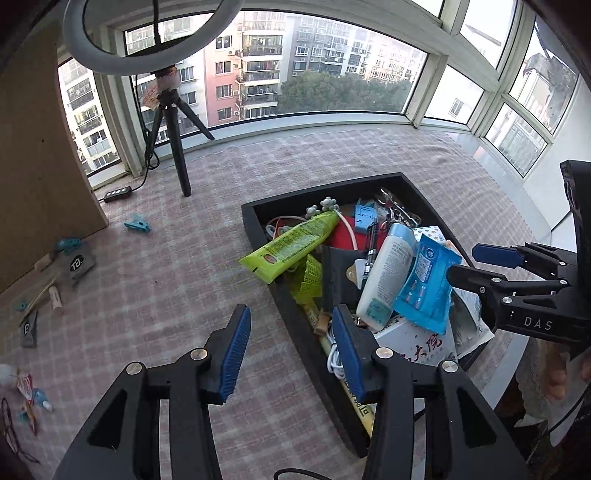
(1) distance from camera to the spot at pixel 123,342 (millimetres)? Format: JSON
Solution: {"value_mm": 226}
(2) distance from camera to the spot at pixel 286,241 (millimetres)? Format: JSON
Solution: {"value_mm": 276}
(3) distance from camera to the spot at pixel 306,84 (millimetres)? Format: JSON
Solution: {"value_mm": 456}
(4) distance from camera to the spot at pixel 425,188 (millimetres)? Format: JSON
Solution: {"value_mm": 468}
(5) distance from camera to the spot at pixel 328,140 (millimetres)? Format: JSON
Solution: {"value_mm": 508}
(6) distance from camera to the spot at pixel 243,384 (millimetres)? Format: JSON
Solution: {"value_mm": 229}
